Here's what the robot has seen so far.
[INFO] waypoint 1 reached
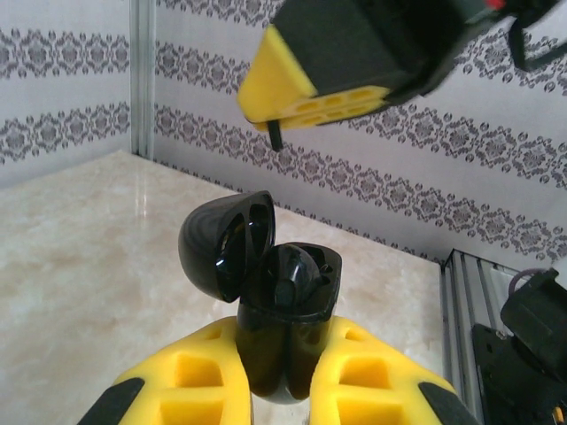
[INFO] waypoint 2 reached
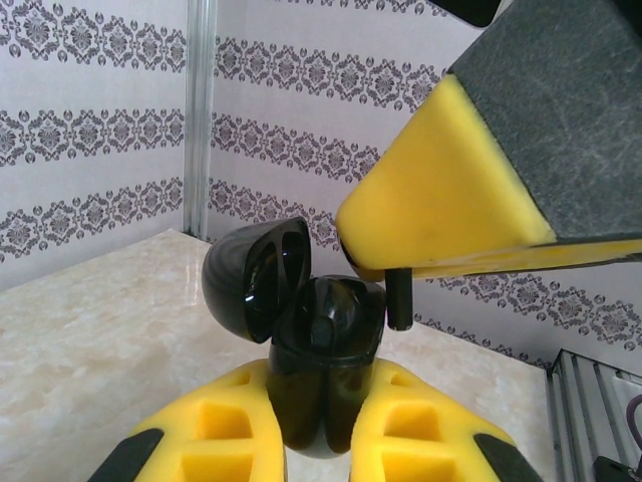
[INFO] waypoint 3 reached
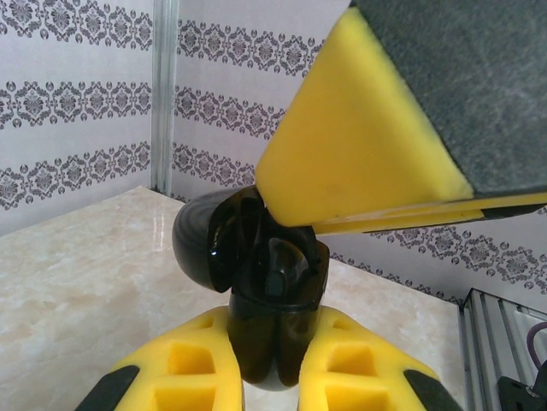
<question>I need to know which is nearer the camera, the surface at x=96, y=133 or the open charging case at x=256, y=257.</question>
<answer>open charging case at x=256, y=257</answer>
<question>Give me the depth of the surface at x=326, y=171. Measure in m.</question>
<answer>0.061</answer>
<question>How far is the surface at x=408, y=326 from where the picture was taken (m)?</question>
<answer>0.499</answer>
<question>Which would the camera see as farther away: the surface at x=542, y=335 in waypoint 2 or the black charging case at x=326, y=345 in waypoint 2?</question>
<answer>surface at x=542, y=335 in waypoint 2</answer>
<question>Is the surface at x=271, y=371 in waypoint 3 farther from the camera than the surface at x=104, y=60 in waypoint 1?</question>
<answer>no</answer>
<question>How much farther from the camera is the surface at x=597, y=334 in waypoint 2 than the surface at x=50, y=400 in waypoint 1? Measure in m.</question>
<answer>0.286</answer>
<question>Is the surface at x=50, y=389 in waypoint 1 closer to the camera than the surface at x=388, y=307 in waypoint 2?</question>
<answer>no</answer>
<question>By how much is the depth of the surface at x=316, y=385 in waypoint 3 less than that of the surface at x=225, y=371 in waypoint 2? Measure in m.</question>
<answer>0.413</answer>
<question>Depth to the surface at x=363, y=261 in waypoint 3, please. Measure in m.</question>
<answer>0.697</answer>
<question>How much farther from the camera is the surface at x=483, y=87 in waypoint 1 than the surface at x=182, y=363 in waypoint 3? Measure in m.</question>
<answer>0.483</answer>
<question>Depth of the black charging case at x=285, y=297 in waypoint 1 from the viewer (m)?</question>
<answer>0.070</answer>
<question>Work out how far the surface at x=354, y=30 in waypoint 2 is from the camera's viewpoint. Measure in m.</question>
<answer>0.612</answer>
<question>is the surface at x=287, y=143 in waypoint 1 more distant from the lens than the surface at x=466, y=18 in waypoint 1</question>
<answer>yes</answer>
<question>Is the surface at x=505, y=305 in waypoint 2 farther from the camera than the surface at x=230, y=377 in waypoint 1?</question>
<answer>yes</answer>
